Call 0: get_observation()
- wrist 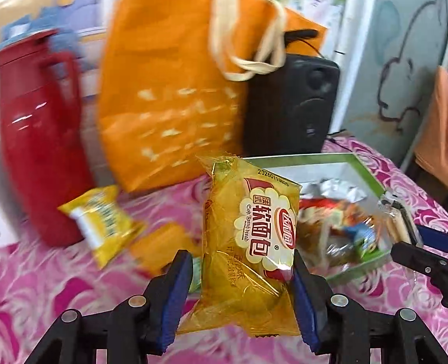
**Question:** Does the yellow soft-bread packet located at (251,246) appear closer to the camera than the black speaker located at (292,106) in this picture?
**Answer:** yep

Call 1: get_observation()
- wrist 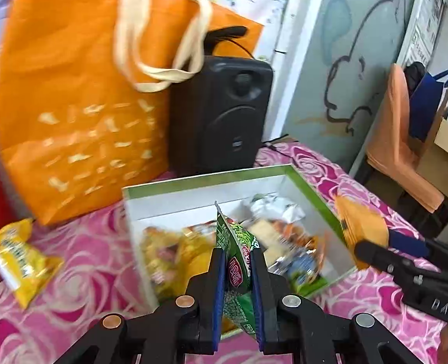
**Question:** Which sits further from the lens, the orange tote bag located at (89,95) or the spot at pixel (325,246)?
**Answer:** the spot at pixel (325,246)

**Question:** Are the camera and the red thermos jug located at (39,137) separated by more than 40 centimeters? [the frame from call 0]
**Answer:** nope

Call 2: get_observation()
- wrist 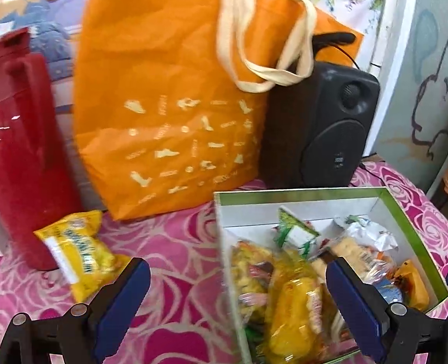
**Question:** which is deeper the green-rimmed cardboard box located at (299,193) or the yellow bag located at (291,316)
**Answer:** the green-rimmed cardboard box

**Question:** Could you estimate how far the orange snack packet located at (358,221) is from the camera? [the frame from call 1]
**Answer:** ~18.1 centimeters

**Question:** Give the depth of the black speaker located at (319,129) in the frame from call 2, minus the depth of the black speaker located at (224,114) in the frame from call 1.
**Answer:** -4.4 centimeters

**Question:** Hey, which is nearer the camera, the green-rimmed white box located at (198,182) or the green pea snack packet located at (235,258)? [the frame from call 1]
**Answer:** the green pea snack packet

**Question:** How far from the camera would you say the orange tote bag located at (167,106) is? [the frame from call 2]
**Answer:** ~25.5 centimeters

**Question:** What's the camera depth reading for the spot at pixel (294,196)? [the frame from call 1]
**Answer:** ~40.7 centimeters

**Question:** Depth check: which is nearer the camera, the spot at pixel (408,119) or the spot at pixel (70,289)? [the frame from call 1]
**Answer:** the spot at pixel (70,289)

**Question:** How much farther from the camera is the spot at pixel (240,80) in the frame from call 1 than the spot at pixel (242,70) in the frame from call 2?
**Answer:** 4.3 centimeters

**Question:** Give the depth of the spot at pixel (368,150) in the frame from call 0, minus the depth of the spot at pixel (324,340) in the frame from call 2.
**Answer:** 41.2 centimeters

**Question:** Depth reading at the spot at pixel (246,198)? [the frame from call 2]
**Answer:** ~29.0 centimeters

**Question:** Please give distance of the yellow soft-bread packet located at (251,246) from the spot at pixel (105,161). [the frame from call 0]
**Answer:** ~38.9 centimeters

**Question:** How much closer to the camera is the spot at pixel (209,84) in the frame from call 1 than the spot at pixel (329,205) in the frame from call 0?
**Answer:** 5.1 centimeters

